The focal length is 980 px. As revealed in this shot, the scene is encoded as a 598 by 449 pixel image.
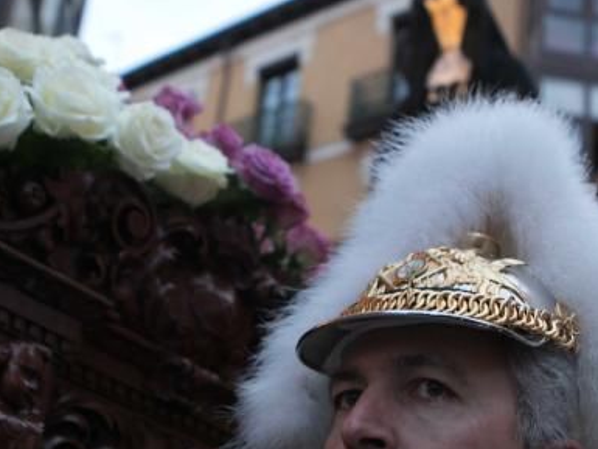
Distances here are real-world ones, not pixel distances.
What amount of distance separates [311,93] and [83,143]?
1747 centimetres

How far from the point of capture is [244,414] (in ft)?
7.23

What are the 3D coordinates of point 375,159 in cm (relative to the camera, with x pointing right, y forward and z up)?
(19, 244, 16)

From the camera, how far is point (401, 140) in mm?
2294

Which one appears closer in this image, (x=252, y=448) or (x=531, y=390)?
(x=531, y=390)

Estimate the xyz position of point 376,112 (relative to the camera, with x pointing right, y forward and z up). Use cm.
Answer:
(142, 1810, 202)

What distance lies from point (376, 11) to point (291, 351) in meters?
18.2

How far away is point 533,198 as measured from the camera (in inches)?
76.6

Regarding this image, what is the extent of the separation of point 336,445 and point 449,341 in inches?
10.9

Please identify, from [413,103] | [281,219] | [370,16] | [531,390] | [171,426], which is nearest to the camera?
[531,390]

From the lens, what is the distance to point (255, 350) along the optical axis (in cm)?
296

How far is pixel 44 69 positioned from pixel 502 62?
3.83 meters

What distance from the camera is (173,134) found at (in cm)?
269

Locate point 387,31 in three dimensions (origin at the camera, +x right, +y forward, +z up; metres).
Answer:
(1.71, 19.28, 3.70)

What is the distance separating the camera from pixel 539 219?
1930 mm

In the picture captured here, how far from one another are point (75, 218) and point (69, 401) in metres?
0.47

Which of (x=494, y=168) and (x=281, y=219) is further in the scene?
(x=281, y=219)

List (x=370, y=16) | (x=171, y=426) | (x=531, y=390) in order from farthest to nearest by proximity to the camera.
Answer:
(x=370, y=16) > (x=171, y=426) > (x=531, y=390)

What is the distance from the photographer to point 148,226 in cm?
270

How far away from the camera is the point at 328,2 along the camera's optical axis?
20.6 metres

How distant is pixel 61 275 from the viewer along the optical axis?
236 cm

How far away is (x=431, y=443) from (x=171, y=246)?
1.35 metres

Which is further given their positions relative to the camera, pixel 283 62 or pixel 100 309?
pixel 283 62
